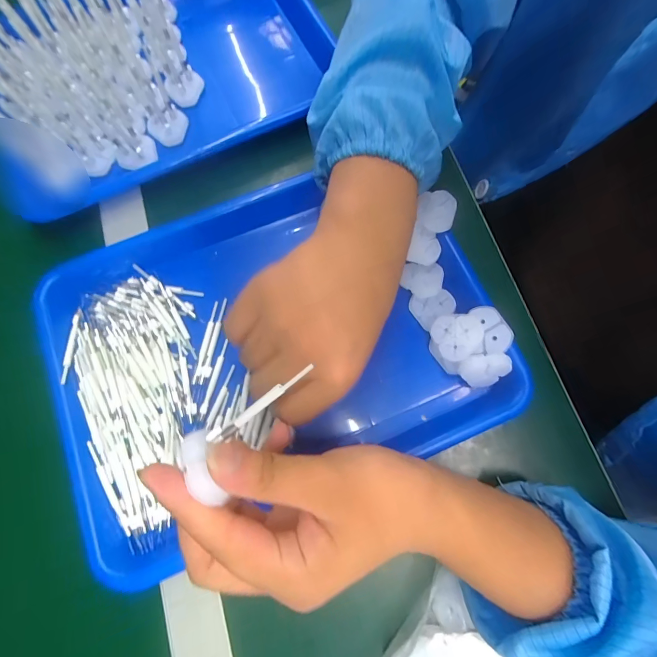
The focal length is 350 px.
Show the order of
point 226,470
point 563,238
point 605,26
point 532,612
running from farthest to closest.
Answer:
1. point 563,238
2. point 605,26
3. point 532,612
4. point 226,470

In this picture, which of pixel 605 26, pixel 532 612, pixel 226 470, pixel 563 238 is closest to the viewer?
pixel 226 470

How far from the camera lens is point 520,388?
0.26 meters

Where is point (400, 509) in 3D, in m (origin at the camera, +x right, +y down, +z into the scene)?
(0.036, 0.090, 0.175)

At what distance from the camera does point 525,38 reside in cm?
24.9

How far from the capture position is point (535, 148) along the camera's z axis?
29.7 centimetres

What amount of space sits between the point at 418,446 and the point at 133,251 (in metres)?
0.28

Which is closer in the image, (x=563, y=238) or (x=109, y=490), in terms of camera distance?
(x=109, y=490)

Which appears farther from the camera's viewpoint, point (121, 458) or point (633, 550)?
point (121, 458)

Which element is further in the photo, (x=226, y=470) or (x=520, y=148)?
(x=520, y=148)

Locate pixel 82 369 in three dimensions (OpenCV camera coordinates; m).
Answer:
(-0.183, 0.031, 0.261)

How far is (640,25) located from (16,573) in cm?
125.9

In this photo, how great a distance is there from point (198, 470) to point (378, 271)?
0.481ft

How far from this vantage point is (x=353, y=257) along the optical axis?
208 mm

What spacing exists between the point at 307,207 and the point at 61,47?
295 mm

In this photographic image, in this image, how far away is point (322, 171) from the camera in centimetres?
25.6

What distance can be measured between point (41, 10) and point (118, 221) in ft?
0.67

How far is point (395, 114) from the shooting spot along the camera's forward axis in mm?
218

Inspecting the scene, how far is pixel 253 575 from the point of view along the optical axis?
155 millimetres

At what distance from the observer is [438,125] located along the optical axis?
0.25 meters

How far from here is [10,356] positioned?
812mm

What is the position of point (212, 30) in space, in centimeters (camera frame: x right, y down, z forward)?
(-13.4, -34.5, 40.8)

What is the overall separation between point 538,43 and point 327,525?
1.102 feet
